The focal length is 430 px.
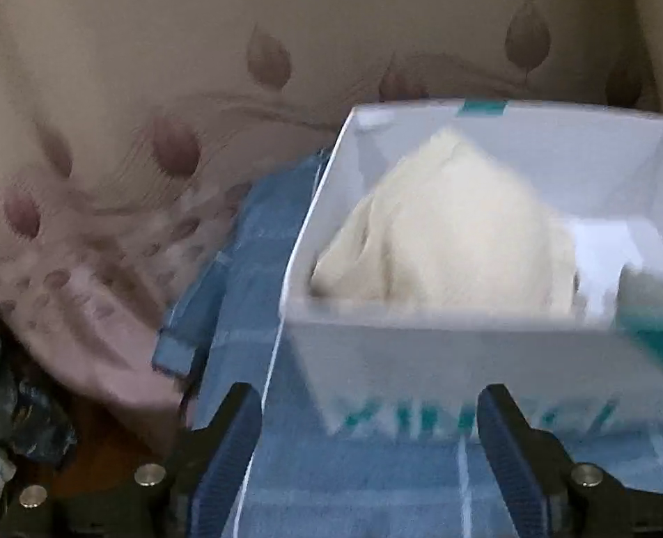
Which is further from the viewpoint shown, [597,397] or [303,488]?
[303,488]

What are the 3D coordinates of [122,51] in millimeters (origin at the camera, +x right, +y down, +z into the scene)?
(-244, -248, 403)

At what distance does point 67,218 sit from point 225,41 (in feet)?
1.014

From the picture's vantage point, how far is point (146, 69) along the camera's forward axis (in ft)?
1.394

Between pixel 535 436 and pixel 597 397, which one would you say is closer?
pixel 535 436

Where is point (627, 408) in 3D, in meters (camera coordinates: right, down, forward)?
(0.165, 0.079, 0.189)

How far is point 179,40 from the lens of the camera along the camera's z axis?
414mm

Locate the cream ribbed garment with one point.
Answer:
(452,239)

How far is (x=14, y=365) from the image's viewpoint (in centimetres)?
67.7

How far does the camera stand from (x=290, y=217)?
0.425 metres

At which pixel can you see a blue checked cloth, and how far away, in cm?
(375, 483), 21.4 cm

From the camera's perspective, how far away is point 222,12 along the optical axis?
0.398 metres

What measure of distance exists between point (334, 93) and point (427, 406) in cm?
39.2

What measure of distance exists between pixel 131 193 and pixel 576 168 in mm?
488

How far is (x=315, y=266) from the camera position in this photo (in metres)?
0.216

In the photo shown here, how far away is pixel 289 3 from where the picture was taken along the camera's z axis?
39.2 cm

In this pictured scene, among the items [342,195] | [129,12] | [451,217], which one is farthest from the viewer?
[129,12]

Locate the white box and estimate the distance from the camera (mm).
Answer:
(515, 358), 172 mm

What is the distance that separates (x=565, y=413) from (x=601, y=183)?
23.8cm

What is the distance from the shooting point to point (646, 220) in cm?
33.5
